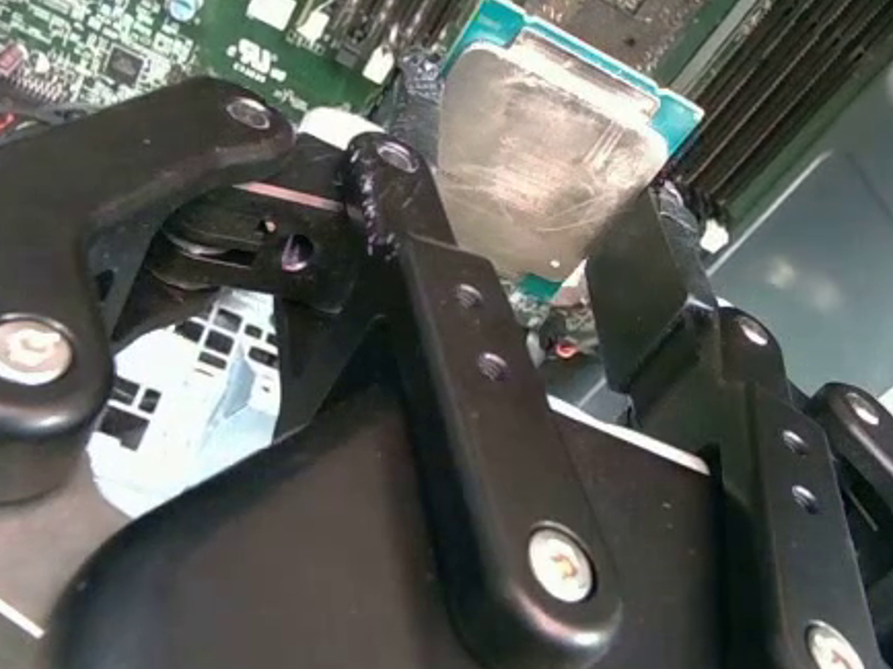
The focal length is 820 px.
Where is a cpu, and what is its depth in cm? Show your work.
Location: (546, 167)
Edges: (440, 98), (623, 205)
Apparent size = sqrt((623 - 440)**2 + (205 - 98)**2) = 212 px
Physical size ~ 3.9 cm
Depth = focal length * physical size / apparent size = 820 * 3.9 / 212 = 15.1 cm
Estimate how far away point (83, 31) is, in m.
0.271
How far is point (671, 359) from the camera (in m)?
0.120
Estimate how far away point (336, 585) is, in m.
0.059
